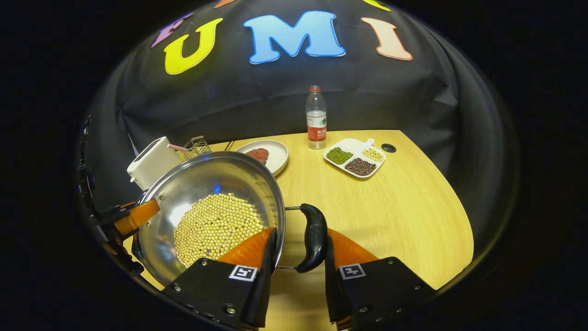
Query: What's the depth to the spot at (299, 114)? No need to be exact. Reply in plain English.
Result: The distance between the lens and the spot at (299, 114) is 53 centimetres.
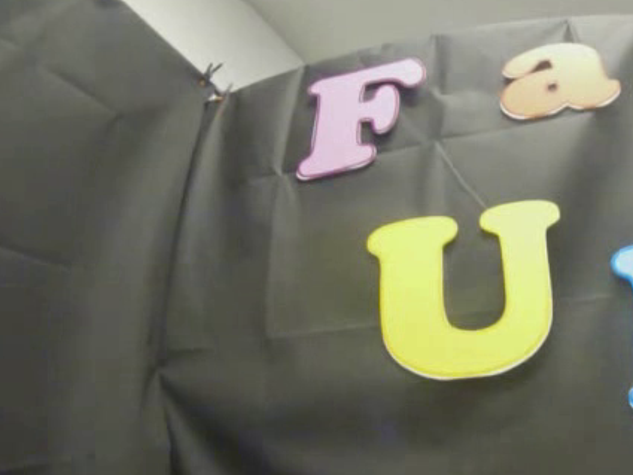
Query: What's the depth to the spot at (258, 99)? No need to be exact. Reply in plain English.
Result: The distance between the lens and the spot at (258, 99) is 132 centimetres.
